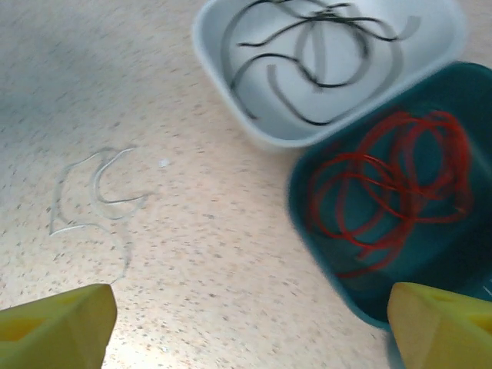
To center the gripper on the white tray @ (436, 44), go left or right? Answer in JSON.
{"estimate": "right"}
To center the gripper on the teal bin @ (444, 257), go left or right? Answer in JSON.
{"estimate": "right"}
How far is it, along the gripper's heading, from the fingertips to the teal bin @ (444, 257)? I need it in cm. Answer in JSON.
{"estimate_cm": 16.5}
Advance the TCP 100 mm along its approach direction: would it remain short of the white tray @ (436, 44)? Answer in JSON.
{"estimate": true}
